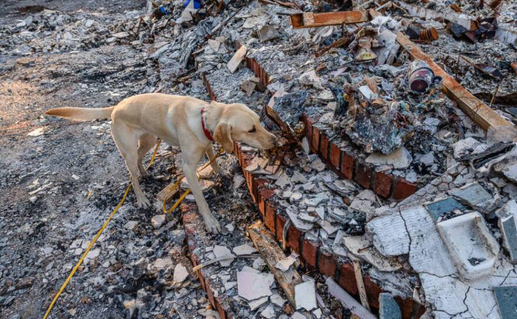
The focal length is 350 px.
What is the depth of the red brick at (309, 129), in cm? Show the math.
Edges: (306, 115), (309, 140)
Physical size: about 23.8 cm
Apparent size = sqrt((309 - 306)^2 + (140 - 115)^2) = 25 px
Distance = focal length * physical size / apparent size = 350 * 23.8 / 25 = 333.2 cm
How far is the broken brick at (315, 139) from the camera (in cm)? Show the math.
Edges: (316, 127), (314, 152)
Physical size: about 23.4 cm
Apparent size = sqrt((316 - 314)^2 + (152 - 127)^2) = 25 px
Distance = focal length * physical size / apparent size = 350 * 23.4 / 25 = 327.6 cm
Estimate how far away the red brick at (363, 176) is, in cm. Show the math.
Edges: (364, 163), (364, 187)
Physical size: about 20.2 cm
Apparent size = 187 - 163 = 24 px
Distance = focal length * physical size / apparent size = 350 * 20.2 / 24 = 294.6 cm
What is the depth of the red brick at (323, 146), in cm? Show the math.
Edges: (324, 134), (323, 158)
Physical size: about 22.1 cm
Apparent size = sqrt((324 - 323)^2 + (158 - 134)^2) = 24 px
Distance = focal length * physical size / apparent size = 350 * 22.1 / 24 = 322.3 cm
